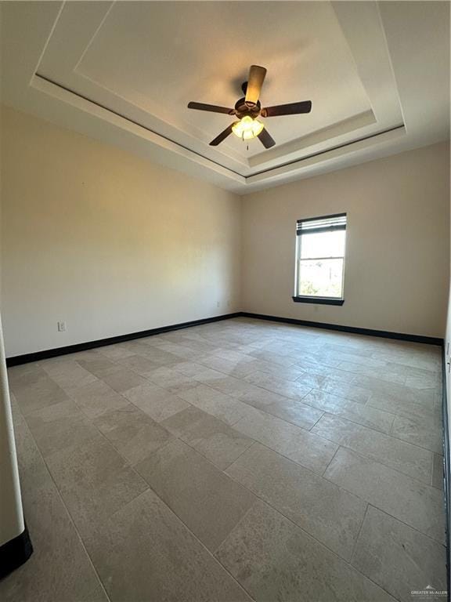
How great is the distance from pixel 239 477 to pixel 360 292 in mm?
3910

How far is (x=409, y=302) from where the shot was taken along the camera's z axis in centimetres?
384

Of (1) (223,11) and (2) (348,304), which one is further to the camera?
(2) (348,304)

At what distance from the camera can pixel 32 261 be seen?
2992 millimetres

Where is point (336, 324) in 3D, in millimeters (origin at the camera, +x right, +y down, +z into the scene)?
(2105, 439, 4602)

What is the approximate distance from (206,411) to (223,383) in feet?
1.70

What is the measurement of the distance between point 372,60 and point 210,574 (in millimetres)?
3669

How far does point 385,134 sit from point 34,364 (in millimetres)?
5533

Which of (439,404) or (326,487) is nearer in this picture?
(326,487)

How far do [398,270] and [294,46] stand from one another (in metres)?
3.30

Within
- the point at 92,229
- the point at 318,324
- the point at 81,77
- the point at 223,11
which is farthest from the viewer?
the point at 318,324

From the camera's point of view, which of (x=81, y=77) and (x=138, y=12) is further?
(x=81, y=77)

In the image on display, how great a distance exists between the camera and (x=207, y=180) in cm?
491

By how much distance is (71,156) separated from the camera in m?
3.21

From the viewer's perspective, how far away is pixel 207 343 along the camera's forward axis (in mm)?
3842

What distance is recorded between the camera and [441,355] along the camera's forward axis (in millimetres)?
3244

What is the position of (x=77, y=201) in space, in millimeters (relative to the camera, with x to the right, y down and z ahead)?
(-2025, -1362, 3305)

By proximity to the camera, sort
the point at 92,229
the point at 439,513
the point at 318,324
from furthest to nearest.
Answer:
the point at 318,324 → the point at 92,229 → the point at 439,513

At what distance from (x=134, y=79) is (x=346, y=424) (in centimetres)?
378

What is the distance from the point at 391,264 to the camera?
3.94 meters

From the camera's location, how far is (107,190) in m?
3.58

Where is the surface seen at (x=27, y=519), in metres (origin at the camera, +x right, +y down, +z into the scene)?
(-0.91, 1.00, 1.11)

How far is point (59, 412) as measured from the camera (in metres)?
1.95
